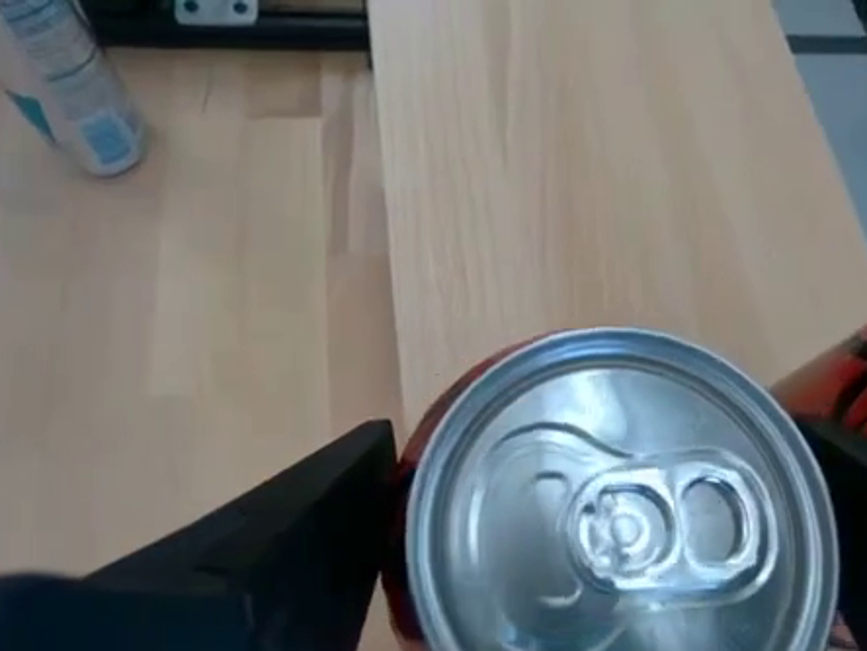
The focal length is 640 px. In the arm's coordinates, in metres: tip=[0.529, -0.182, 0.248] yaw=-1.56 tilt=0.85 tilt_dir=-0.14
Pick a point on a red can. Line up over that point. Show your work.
Red can: pixel (616, 517)
Where the gripper would land: (591, 459)
Error right in the image ≈ -0.004 m
Error up in the image ≈ -0.015 m
Image right, in the arm's axes = (cos(yaw), sin(yaw)) = (cos(-1.56), sin(-1.56)) = (0.011, -1.000)
Image up, in the arm's axes = (-sin(yaw), cos(yaw)) = (1.000, 0.011)
Move = error right · image right + error up · image up = -0.004 · (0.011, -1.000) + (-0.015) · (1.000, 0.011) = (-0.015, 0.004) m
Target = tip + move = (0.529, -0.182) + (-0.015, 0.004) = (0.514, -0.178) m
Length of the move = √((-0.015)² + 0.004²) = 0.016 m
Lined up before moving (within 0.02 m)? 0.016 < 0.02, so yes
